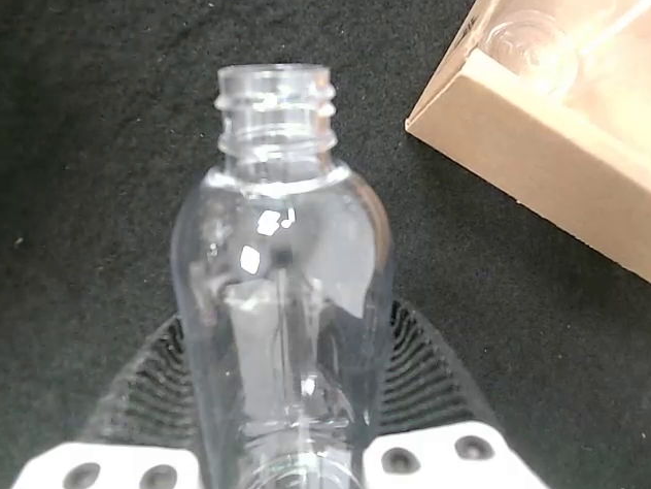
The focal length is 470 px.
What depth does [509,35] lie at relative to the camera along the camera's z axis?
7.17 inches

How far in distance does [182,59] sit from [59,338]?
0.347 feet

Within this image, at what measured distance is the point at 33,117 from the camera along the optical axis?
0.160 m

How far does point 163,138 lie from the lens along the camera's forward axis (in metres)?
0.164

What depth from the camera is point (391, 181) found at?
177mm

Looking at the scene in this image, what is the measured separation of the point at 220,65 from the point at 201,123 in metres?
0.023

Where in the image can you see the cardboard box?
(532, 142)

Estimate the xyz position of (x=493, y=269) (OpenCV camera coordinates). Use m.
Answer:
(0.066, 0.010, 0.185)

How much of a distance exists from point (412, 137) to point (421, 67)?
1.05 inches

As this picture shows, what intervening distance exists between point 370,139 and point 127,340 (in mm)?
112

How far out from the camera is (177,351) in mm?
128

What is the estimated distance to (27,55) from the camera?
16.0cm

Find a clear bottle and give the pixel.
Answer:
(278, 255)

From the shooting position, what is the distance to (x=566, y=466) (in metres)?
0.183

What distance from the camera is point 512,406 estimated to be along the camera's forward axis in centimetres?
18.3

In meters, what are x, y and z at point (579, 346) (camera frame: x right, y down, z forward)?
(0.100, 0.040, 0.186)
